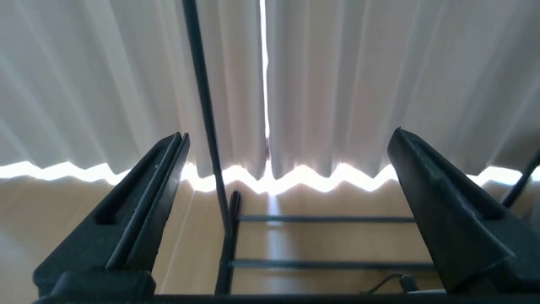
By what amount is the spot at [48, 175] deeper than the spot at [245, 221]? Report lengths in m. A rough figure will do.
About 0.21 meters
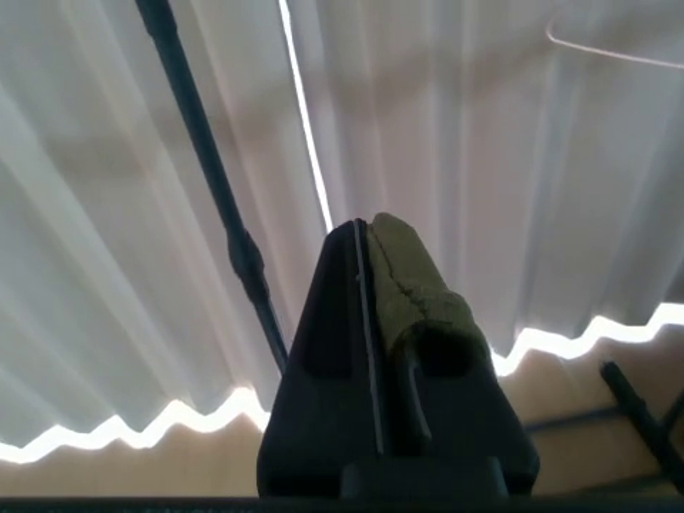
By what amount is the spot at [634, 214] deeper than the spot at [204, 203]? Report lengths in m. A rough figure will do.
About 0.19 meters
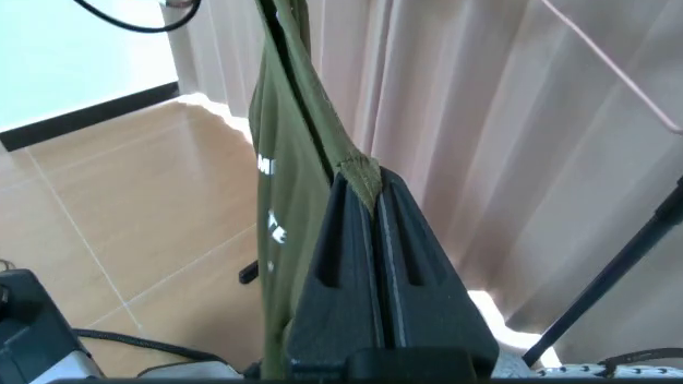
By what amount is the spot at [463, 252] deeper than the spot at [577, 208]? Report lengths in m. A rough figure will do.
About 0.29 meters
